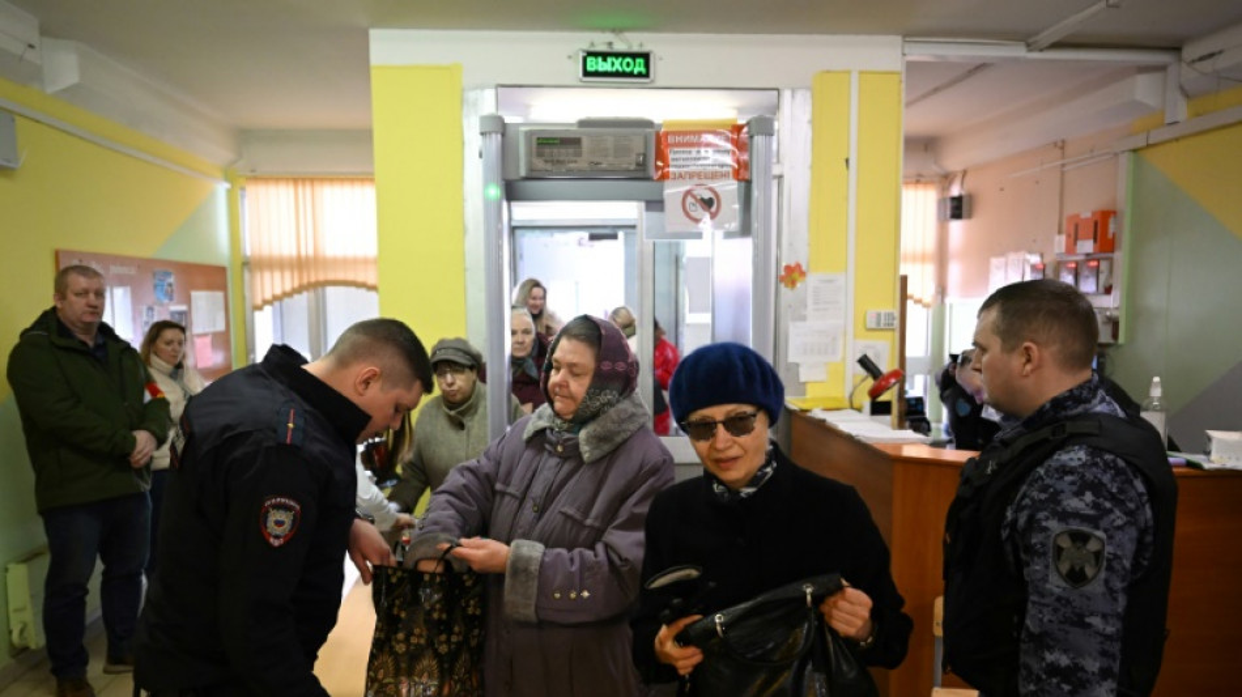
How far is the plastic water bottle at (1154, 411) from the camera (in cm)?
239.3
